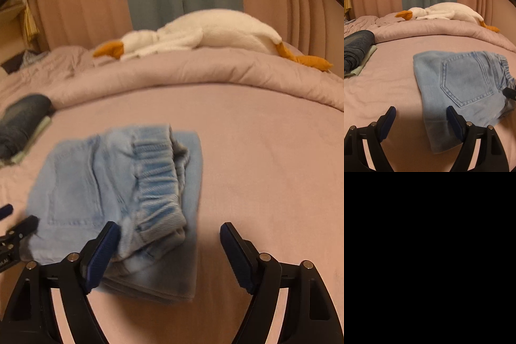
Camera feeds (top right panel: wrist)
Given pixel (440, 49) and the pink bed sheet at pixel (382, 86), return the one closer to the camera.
pink bed sheet at pixel (382, 86)
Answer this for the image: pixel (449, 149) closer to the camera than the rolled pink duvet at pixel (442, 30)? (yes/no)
yes
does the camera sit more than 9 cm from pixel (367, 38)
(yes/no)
yes
